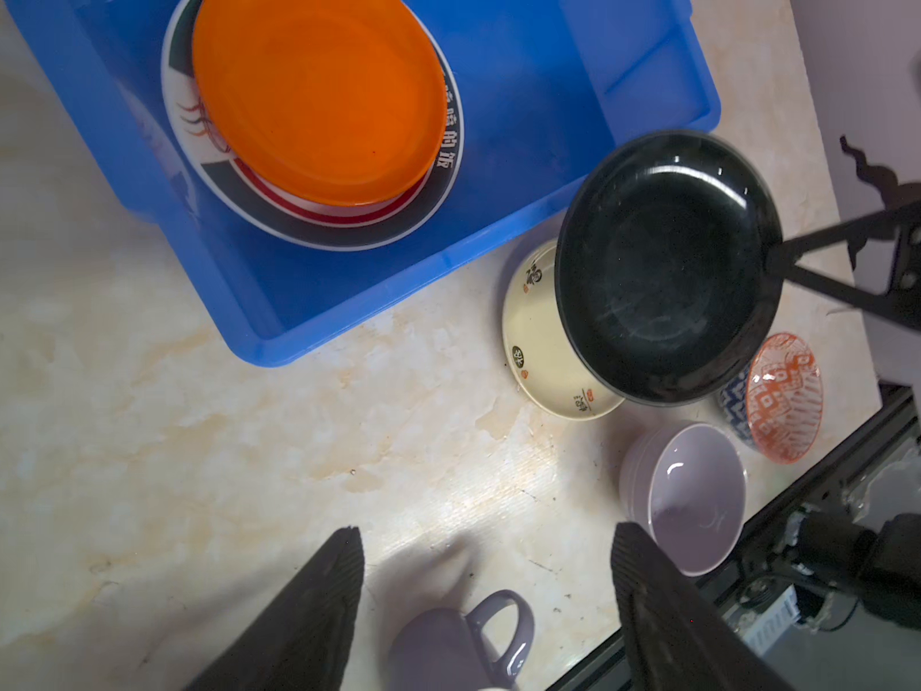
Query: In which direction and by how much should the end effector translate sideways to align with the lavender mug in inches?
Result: 1.1 inches left.
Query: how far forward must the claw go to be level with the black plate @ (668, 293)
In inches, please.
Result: The black plate is 6.6 inches ahead.
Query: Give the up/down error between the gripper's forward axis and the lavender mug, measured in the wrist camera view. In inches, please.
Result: Around 7.7 inches down, I think.
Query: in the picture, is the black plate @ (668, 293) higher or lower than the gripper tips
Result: The black plate @ (668, 293) is higher in the picture.
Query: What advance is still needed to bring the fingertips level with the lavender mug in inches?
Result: 2.8 inches more.
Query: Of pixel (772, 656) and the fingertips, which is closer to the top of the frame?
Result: The fingertips are nearer the top of the frame than pixel (772, 656).
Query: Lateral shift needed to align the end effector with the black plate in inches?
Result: It comes to 4.8 inches right.
